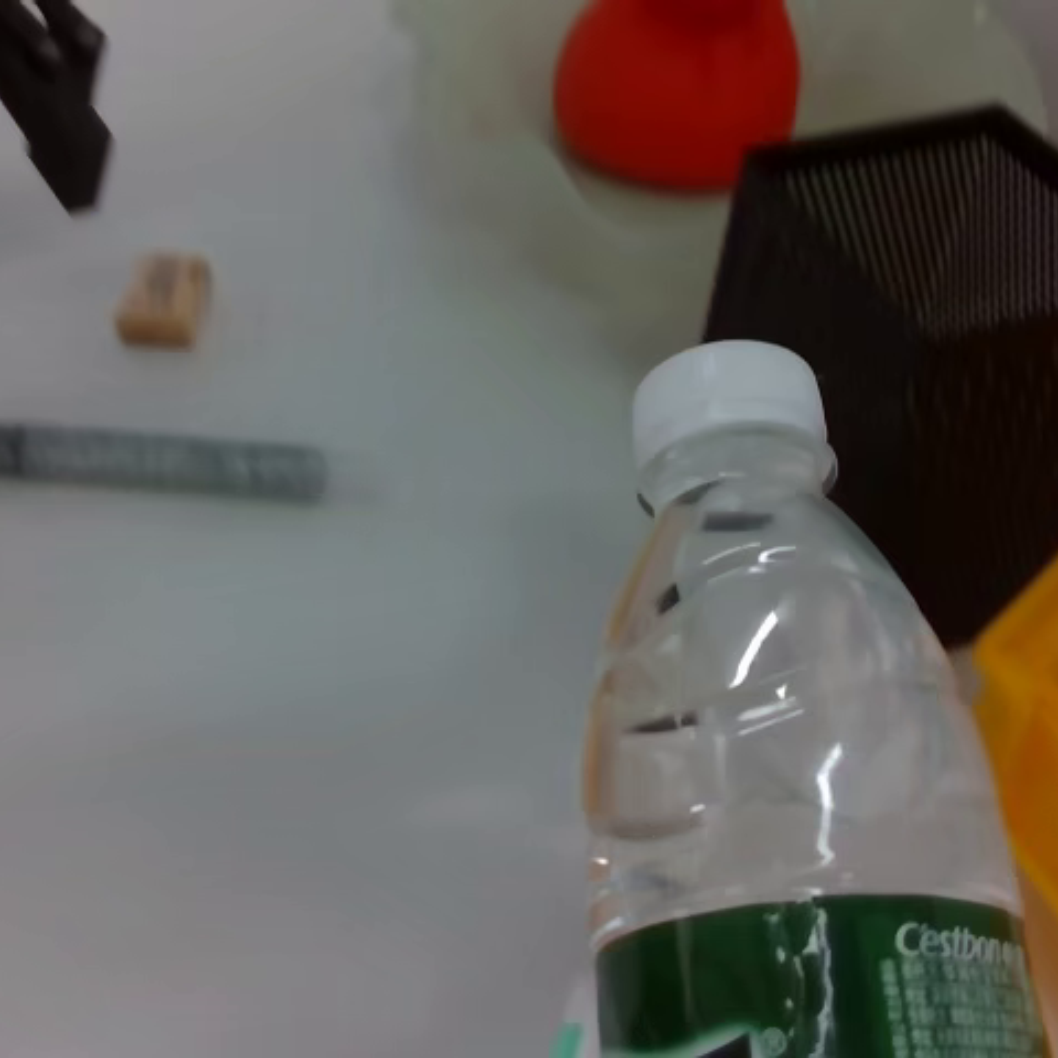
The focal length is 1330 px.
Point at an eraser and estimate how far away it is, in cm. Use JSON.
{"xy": [164, 298], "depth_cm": 40.4}
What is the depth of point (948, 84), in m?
0.477
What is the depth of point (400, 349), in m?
0.414
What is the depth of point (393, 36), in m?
0.554
